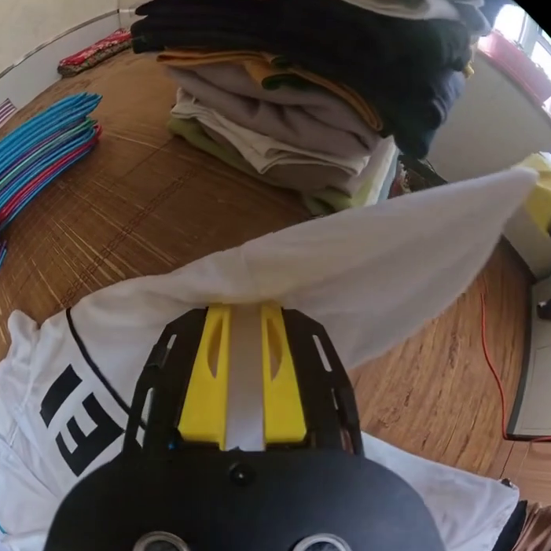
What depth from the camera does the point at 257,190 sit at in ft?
0.819

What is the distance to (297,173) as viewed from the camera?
0.728ft

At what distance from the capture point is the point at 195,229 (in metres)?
0.217

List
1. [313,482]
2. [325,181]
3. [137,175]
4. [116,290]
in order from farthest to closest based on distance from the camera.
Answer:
[137,175]
[325,181]
[116,290]
[313,482]

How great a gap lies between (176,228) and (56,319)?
0.507 feet

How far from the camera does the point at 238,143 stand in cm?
22.4

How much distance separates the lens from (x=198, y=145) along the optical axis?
263 millimetres

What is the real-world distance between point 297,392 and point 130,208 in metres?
0.264

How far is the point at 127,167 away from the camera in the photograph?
25.4cm

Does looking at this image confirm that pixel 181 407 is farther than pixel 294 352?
No

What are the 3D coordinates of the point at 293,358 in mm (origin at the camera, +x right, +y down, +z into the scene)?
(8, 32, 83)

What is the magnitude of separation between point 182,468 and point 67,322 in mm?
196

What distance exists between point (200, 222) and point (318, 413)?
0.210 metres

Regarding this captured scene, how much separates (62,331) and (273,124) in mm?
283

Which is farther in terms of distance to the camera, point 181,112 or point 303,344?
point 181,112

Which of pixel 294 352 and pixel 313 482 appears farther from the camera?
pixel 294 352

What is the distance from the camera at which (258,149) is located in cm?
21.6

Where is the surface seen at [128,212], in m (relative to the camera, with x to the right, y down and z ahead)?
(-0.169, -0.078, 0.219)

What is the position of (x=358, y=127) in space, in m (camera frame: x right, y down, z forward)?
(0.068, -0.119, 0.152)

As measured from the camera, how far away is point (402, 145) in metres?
0.132

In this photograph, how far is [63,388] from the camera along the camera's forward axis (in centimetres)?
11.8

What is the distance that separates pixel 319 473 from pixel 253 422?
0.371 feet

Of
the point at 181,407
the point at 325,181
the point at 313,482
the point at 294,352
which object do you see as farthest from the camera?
the point at 325,181
